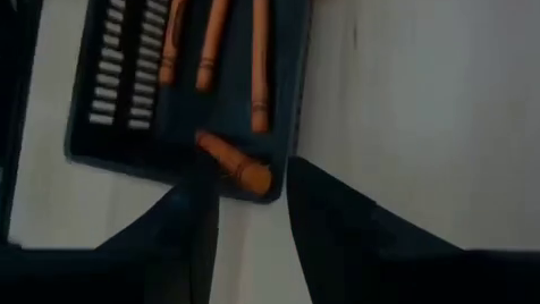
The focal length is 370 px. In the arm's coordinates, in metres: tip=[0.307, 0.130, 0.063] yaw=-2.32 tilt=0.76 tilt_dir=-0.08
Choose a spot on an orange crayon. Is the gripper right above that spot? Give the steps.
Orange crayon: at (236, 162)
Spot straight below the gripper: (322, 176)
Error right in the image ≈ -0.024 m
Error up in the image ≈ 0.005 m
Image right, in the arm's axes = (cos(yaw), sin(yaw)) = (cos(-2.32), sin(-2.32)) = (-0.681, -0.732)
Image up, in the arm's axes = (-sin(yaw), cos(yaw)) = (0.732, -0.681)
Move = error right × image right + error up × image up = -0.024 × (-0.681, -0.732) + 0.005 × (0.732, -0.681) = (0.020, 0.014) m
Goal = tip + move = (0.307, 0.130) + (0.020, 0.014) = (0.327, 0.144) m
Distance to move = √(0.020² + 0.014²) = 0.024 m
Lined up (within 0.02 m)? 0.024 ≥ 0.02, so no
